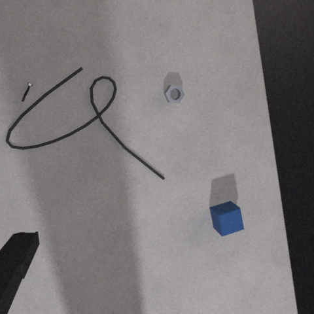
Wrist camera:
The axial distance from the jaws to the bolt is 279 mm.
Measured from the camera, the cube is 428 mm away.
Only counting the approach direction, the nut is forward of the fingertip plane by 306 mm.
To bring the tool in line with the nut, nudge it right.
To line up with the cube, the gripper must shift right.
